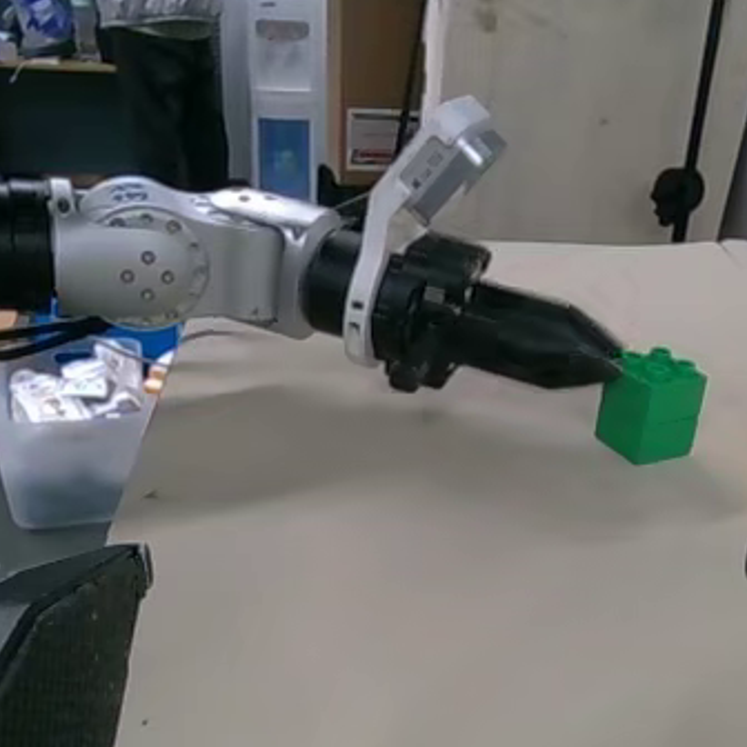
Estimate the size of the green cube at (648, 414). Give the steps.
Real size ≈ 4.9 cm
Edge pixels: (638, 463), (663, 351)
Apparent size = √((663 − 638)² + (463 − 351)²) = 115 px
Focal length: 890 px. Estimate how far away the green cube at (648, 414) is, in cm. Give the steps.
Depth = focal length × real size / apparent size = 890 × 4.9 / 115 = 37.9 cm
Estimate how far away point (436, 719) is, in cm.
24.6
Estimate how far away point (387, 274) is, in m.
0.366
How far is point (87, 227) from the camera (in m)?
0.360
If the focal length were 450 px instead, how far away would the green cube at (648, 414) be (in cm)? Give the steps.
Depth = focal length × real size / apparent size = 450 × 4.9 / 115 = 19.2 cm
